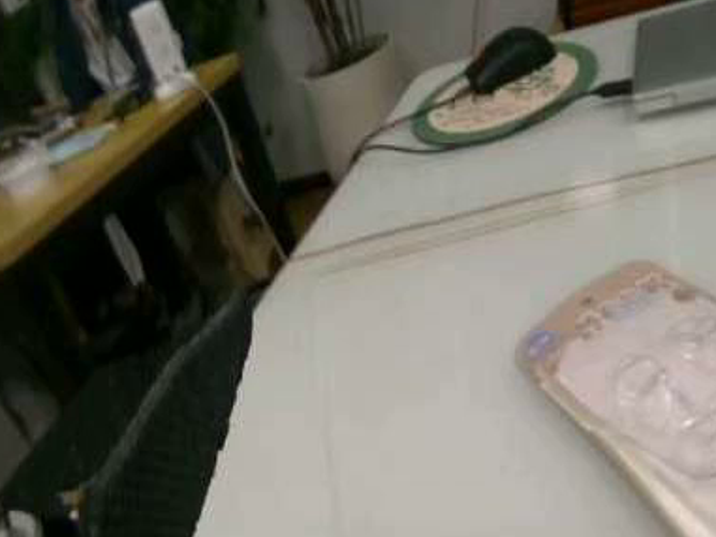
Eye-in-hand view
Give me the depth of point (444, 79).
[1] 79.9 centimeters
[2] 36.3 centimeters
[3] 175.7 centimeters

[1] 79.9 centimeters

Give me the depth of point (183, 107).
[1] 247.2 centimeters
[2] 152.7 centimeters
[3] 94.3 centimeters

[2] 152.7 centimeters

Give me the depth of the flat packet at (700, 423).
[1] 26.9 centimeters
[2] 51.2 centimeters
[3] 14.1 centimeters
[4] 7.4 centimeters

[1] 26.9 centimeters

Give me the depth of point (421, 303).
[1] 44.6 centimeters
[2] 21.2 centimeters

[1] 44.6 centimeters

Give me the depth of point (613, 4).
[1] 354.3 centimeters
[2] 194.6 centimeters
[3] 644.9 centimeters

[2] 194.6 centimeters

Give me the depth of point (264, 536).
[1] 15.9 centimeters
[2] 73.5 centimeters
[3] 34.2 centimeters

[3] 34.2 centimeters

